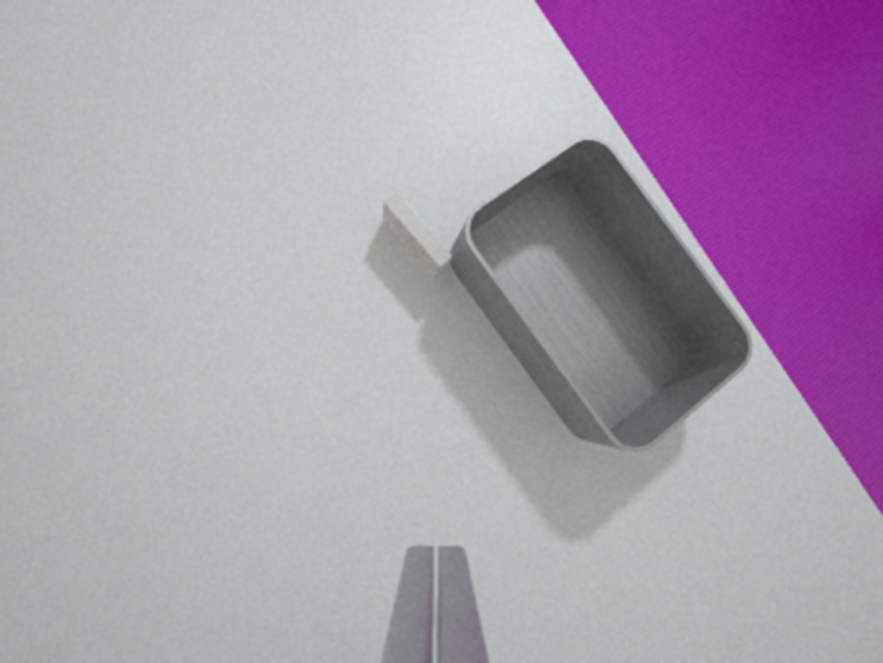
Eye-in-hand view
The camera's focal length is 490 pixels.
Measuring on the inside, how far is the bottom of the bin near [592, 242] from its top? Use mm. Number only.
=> 74
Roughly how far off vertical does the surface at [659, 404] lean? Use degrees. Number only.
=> 0
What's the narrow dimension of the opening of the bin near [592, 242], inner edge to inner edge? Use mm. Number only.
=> 137
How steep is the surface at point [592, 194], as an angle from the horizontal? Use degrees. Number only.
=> 89
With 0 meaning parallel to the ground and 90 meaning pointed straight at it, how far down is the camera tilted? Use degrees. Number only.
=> 80
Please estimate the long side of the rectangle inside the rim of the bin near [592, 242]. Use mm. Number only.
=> 215
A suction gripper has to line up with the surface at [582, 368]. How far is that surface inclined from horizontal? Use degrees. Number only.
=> 0
